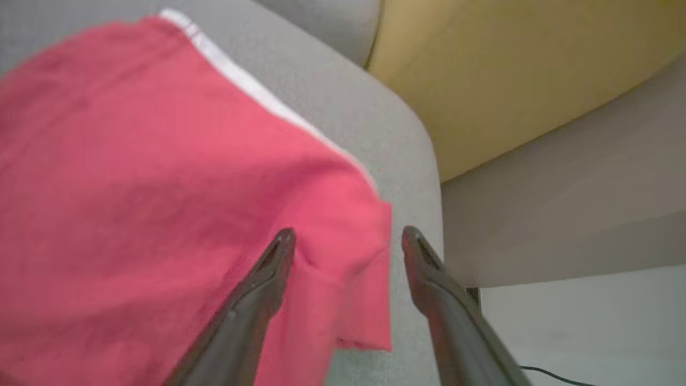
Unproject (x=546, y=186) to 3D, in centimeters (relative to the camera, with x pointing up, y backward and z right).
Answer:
(4.8, -44.9, 35.2)

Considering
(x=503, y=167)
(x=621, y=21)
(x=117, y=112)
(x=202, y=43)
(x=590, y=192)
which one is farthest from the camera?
(x=503, y=167)

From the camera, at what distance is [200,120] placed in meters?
0.18

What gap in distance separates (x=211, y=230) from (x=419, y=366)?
0.20 meters

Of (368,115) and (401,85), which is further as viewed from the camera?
(401,85)

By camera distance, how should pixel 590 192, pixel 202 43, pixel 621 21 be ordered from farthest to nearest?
pixel 590 192 > pixel 621 21 > pixel 202 43

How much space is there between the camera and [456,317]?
6.8 cm

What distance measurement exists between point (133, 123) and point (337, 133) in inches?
6.83

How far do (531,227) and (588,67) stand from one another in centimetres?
25.2

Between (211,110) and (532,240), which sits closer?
(211,110)

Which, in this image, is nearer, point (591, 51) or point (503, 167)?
point (591, 51)

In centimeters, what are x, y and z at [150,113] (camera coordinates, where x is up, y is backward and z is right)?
(6.6, -17.1, -12.7)

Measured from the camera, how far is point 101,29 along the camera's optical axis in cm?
17.6

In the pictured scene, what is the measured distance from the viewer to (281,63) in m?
0.28

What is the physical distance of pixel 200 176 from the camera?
0.16m

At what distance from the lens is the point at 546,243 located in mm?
440

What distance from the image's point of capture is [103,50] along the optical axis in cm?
17.2

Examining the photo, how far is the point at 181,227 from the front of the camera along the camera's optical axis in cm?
15.4

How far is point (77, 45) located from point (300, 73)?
185 millimetres

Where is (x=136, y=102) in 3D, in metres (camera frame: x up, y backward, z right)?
(0.074, -0.170, -0.137)

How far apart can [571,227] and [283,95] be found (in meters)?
0.47

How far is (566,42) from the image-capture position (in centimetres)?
30.2

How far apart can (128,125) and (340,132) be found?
0.18 m
